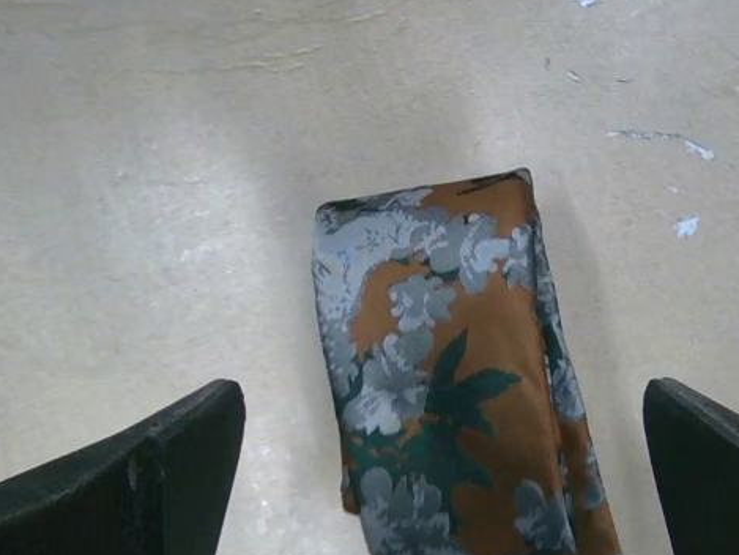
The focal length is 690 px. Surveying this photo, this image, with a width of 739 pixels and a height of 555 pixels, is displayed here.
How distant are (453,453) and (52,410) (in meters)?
0.130

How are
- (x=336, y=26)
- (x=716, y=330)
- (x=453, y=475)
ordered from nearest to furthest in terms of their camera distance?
1. (x=453, y=475)
2. (x=716, y=330)
3. (x=336, y=26)

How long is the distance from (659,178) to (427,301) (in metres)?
0.087

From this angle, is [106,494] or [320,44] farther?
[320,44]

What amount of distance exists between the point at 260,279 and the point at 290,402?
3.6 centimetres

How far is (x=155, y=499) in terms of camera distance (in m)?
0.108

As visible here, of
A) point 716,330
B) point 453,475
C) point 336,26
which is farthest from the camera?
point 336,26

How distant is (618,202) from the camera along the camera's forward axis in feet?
0.616

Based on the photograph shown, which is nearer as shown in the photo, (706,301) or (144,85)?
(706,301)

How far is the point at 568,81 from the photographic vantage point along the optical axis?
192 mm

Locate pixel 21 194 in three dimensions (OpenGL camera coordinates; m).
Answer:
(-0.101, 0.024, -0.215)

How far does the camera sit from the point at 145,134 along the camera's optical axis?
21.0cm

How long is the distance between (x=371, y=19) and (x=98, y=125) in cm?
8.5

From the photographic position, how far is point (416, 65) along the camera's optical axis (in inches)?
7.82

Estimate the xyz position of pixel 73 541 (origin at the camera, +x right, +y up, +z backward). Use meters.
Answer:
(-0.036, -0.032, -0.086)

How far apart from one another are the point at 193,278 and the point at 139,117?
0.162 feet

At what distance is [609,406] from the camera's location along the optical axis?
185mm

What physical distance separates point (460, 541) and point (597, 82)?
0.130m

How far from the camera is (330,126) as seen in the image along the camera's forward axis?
0.201 m

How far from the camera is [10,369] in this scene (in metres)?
0.213

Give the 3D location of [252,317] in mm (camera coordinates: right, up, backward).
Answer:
(-33, -12, -202)

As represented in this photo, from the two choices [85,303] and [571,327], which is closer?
[571,327]

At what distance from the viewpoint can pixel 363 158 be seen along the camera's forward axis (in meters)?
0.200
